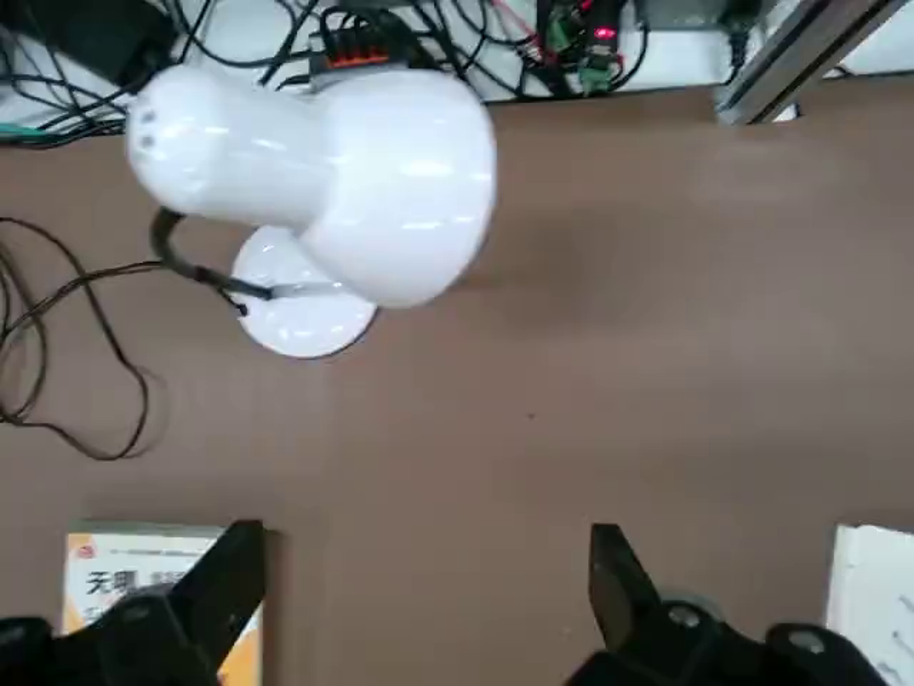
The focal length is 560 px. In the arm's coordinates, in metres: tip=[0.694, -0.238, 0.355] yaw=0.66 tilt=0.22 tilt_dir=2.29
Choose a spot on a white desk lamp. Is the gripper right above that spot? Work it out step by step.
White desk lamp: pixel (363, 177)
Where the gripper would land: (462, 441)
Error right in the picture ≈ -0.033 m
Error up in the picture ≈ 0.127 m
Picture right, in the arm's axes = (cos(yaw), sin(yaw)) = (cos(0.66), sin(0.66)) = (0.790, 0.613)
Picture up, in the arm's axes = (-sin(yaw), cos(yaw)) = (-0.613, 0.790)
Move = error right * picture right + error up * picture up = -0.033 * (0.790, 0.613) + 0.127 * (-0.613, 0.790) = (-0.104, 0.080) m
New position = tip + move = (0.694, -0.238) + (-0.104, 0.080) = (0.590, -0.158) m
Length of the move = sqrt((-0.104)^2 + 0.080^2) = 0.131 m
Lined up (within 0.02 m)? 0.131 >= 0.02, so no
